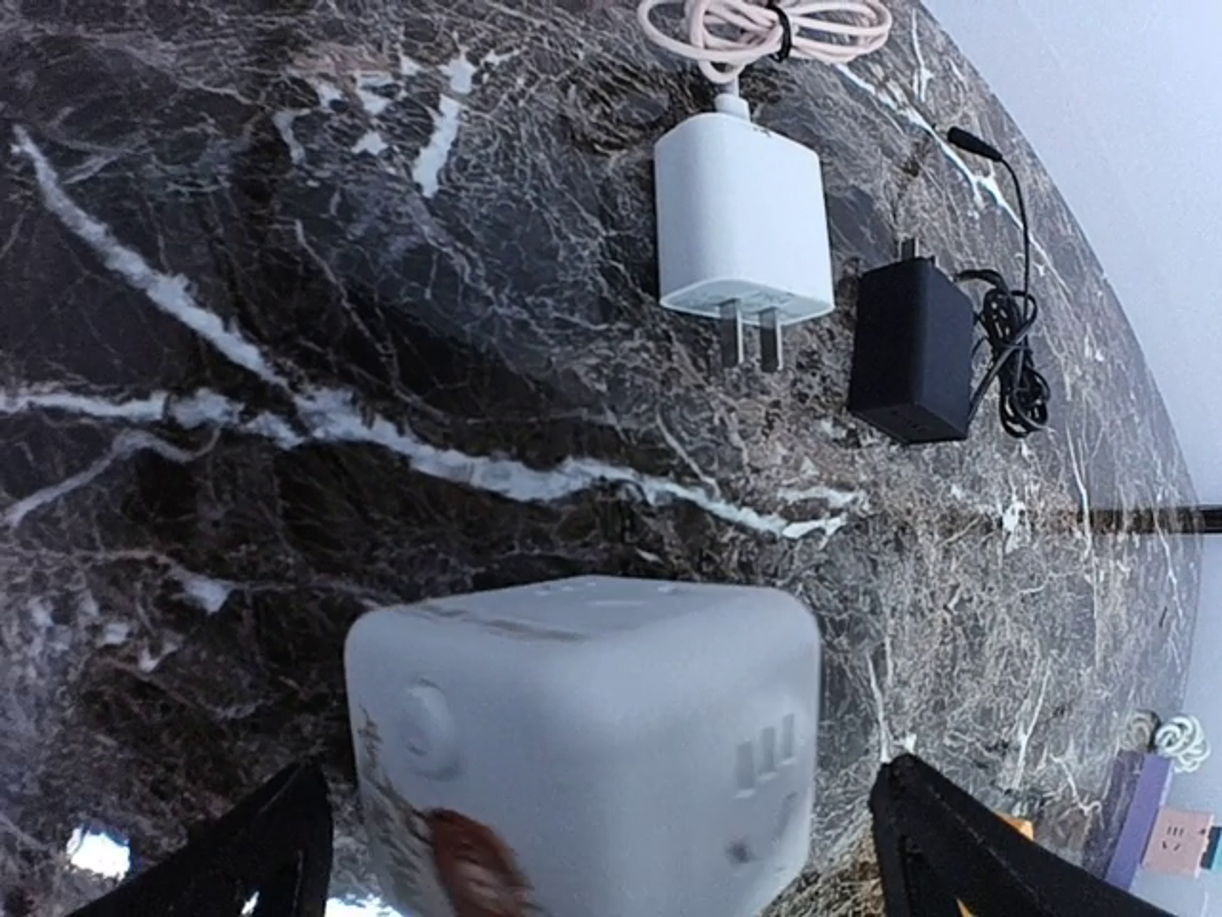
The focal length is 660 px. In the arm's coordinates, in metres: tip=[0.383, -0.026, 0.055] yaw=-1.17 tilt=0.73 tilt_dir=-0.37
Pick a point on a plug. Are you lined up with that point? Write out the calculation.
Plug: pixel (583, 746)
Spot straight below the gripper: (502, 736)
Gap right in the picture ≈ -0.017 m, ignoring height (the point only appears right of the landing spot because of the viewpoint)
Gap up in the picture ≈ 0.021 m
Picture right, in the arm's axes = (cos(yaw), sin(yaw)) = (cos(-1.17), sin(-1.17)) = (0.390, -0.921)
Picture up, in the arm's axes = (-sin(yaw), cos(yaw)) = (0.921, 0.390)
Move = gap right × picture right + gap up × picture up = -0.017 × (0.390, -0.921) + 0.021 × (0.921, 0.390) = (0.013, 0.024) m
Target = tip + move = (0.383, -0.026) + (0.013, 0.024) = (0.396, -0.002) m
Distance to move = √(0.013² + 0.024²) = 0.027 m
Lined up (within 0.02 m)? 0.027 ≥ 0.02, so no
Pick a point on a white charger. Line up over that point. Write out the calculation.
White charger: pixel (743, 214)
Spot straight below the gripper: (502, 736)
Gap right in the picture ≈ 0.046 m
Gap up in the picture ≈ 0.110 m
Picture right, in the arm's axes = (cos(yaw), sin(yaw)) = (cos(-1.17), sin(-1.17)) = (0.390, -0.921)
Picture up, in the arm's axes = (-sin(yaw), cos(yaw)) = (0.921, 0.390)
Move = gap right × picture right + gap up × picture up = 0.046 × (0.390, -0.921) + 0.110 × (0.921, 0.390) = (0.119, 0.001) m
Target = tip + move = (0.383, -0.026) + (0.119, 0.001) = (0.502, -0.025) m
Distance to move = √(0.119² + 0.001²) = 0.119 m
Lined up before the move (within 0.02 m)? 0.119 ≥ 0.02, so no
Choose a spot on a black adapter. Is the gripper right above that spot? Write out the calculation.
Black adapter: pixel (911, 352)
Spot straight below the gripper: (502, 736)
Gap right in the picture ≈ 0.114 m
Gap up in the picture ≈ 0.089 m
Picture right, in the arm's axes = (cos(yaw), sin(yaw)) = (cos(-1.17), sin(-1.17)) = (0.390, -0.921)
Picture up, in the arm's axes = (-sin(yaw), cos(yaw)) = (0.921, 0.390)
Move = gap right × picture right + gap up × picture up = 0.114 × (0.390, -0.921) + 0.089 × (0.921, 0.390) = (0.126, -0.070) m
Target = tip + move = (0.383, -0.026) + (0.126, -0.070) = (0.509, -0.096) m
Distance to move = √(0.126² + (-0.070)²) = 0.144 m
Lined up (within 0.02 m)? 0.144 ≥ 0.02, so no
